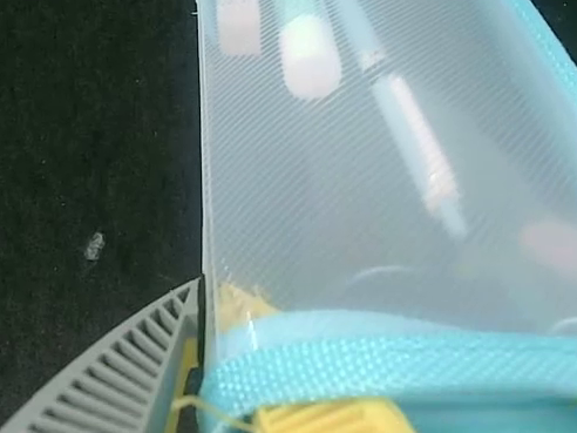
What depth would a depth sensor at the camera report for the point at <462, 48>?
A. 219 millimetres
B. 481 millimetres
=> A. 219 millimetres
How much distance separates the camera from the pouch near <366, 238>?
A. 184 millimetres
B. 112 millimetres
=> A. 184 millimetres
Assess if the point at <113, 386> is at a larger distance from the camera than the point at <401, 161>.
A. Yes
B. No
=> B. No
Could you estimate how far the point at <126, 100> is from the camera?
A. 158 millimetres
B. 372 millimetres
C. 572 millimetres
D. 242 millimetres
=> D. 242 millimetres
hey which is further back, the point at <514, 39> or the point at <371, 394>
A. the point at <514, 39>
B. the point at <371, 394>
=> A. the point at <514, 39>
Tell me the distance from the camera to the point at <515, 354>.
A. 162 millimetres
B. 101 millimetres
=> B. 101 millimetres
What's the 3D distance the point at <371, 394> to the pouch near <366, 238>?
A. 97 millimetres
B. 185 millimetres
=> A. 97 millimetres
